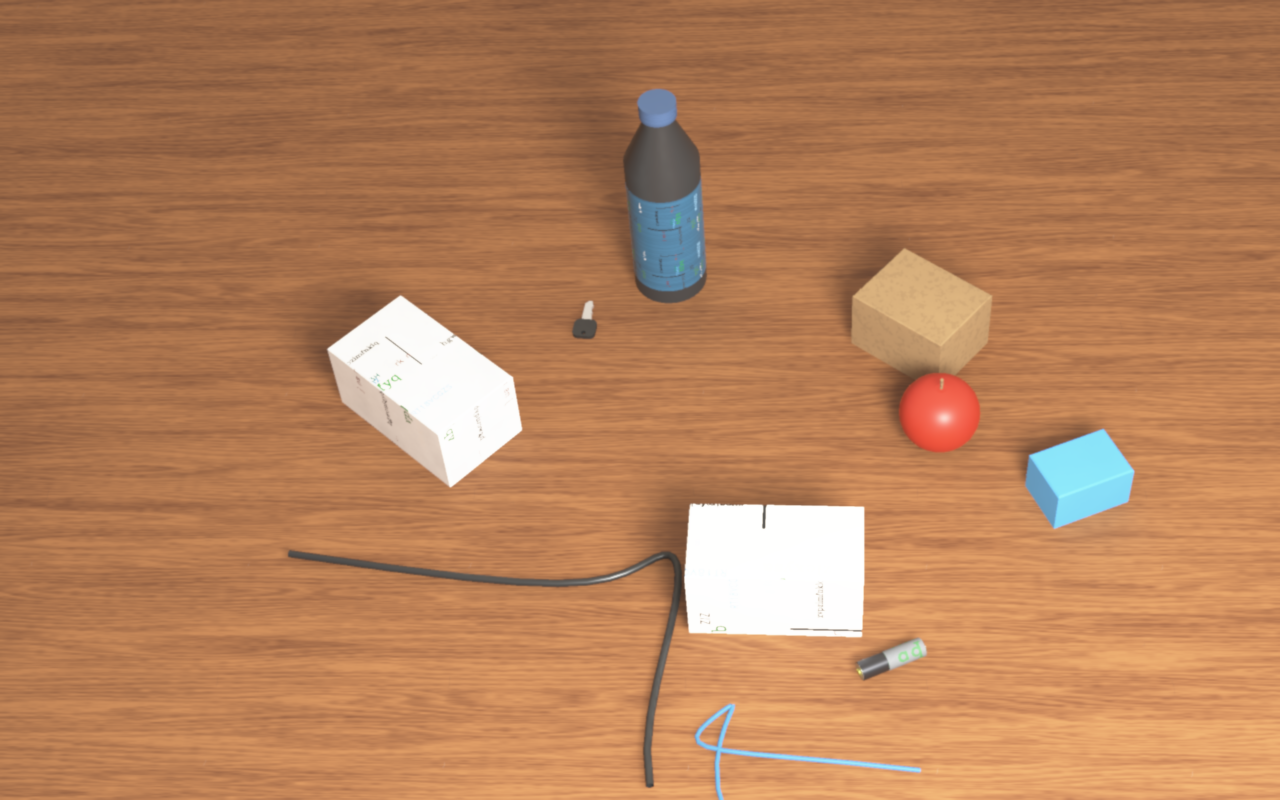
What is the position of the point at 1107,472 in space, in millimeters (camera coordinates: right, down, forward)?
(346, 54, 1449)

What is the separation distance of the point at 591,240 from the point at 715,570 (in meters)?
0.424

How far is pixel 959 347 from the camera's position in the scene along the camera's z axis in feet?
5.084

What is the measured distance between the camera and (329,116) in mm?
1829

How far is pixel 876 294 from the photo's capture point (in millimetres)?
1558

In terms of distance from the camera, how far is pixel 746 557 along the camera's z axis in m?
1.383

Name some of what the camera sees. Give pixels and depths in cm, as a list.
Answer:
- block (1079,478): 144.7 cm
- box (920,317): 153.8 cm

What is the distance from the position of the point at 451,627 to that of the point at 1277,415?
2.162 feet

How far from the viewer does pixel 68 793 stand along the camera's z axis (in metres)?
1.378

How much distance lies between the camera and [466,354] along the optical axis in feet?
5.030

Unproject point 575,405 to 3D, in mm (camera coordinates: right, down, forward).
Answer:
(-52, 4, 1579)

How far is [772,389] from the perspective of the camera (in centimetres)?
157.6

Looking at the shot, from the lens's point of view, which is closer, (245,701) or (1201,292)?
(245,701)

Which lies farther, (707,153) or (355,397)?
(707,153)

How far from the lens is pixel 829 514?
1.403 meters

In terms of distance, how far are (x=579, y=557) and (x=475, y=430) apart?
13.1 centimetres

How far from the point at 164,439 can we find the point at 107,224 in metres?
0.270
